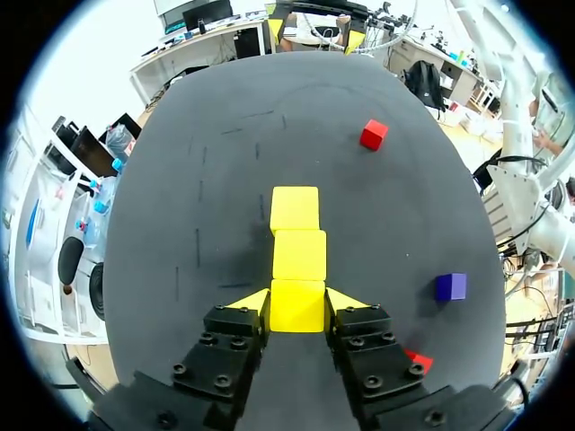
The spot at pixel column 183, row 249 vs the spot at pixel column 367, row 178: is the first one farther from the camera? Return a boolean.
False
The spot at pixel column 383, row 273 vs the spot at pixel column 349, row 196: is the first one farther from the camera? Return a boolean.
False
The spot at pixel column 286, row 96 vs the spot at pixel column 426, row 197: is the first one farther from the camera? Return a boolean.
True
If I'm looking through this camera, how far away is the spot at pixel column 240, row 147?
Looking through the camera, the spot at pixel column 240, row 147 is about 10 inches away.
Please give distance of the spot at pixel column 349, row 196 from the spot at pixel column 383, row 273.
The spot at pixel column 349, row 196 and the spot at pixel column 383, row 273 sit about 4 inches from each other.
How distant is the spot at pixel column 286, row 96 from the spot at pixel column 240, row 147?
Going straight from the spot at pixel column 240, row 147 to the spot at pixel column 286, row 96 covers 6 inches.
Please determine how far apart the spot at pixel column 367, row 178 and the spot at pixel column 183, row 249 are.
The 3D distance between the spot at pixel column 367, row 178 and the spot at pixel column 183, row 249 comes to 10 inches.
